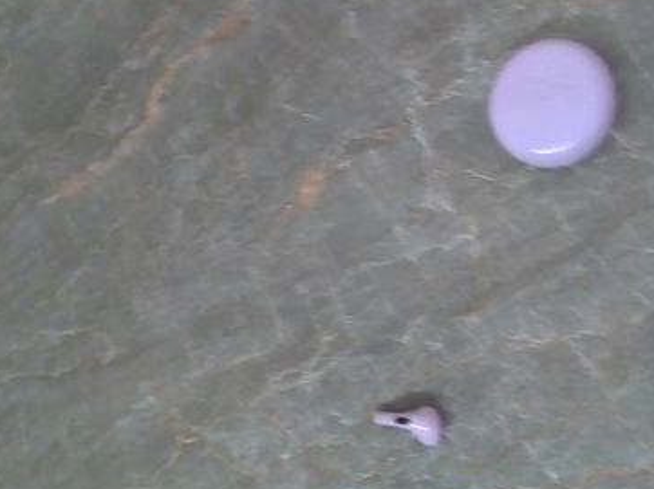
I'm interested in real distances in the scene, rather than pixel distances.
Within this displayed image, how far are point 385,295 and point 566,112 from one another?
11.3 centimetres

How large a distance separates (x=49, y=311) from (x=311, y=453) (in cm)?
19.4

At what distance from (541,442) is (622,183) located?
0.359ft

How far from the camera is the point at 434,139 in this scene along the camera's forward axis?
308 millimetres

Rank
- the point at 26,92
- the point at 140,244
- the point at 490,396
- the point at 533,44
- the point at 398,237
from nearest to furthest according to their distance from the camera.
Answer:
1. the point at 533,44
2. the point at 490,396
3. the point at 398,237
4. the point at 140,244
5. the point at 26,92

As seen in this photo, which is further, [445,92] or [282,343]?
[282,343]

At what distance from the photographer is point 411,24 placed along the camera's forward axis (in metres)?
0.316

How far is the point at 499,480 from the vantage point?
0.942 feet

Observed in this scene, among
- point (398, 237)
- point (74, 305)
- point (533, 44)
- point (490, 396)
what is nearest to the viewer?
point (533, 44)

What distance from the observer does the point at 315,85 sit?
342mm

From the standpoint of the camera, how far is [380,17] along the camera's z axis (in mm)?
324

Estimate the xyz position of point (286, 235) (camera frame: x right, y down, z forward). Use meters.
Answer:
(-0.019, -0.004, 0.348)

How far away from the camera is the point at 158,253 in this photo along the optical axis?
1.284 ft

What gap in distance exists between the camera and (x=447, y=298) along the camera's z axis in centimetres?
30.3

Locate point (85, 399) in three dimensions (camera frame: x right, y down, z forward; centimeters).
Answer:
(-13.7, 8.9, 41.8)

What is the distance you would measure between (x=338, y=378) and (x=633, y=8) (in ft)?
0.664

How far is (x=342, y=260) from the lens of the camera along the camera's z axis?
13.02 inches

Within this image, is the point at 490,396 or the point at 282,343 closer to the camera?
the point at 490,396

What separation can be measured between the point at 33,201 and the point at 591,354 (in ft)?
1.110

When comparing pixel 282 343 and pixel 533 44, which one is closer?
pixel 533 44

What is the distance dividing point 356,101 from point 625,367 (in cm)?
16.7

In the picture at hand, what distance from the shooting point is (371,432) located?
0.320 m

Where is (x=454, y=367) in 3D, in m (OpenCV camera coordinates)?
(0.055, 0.053, 0.299)
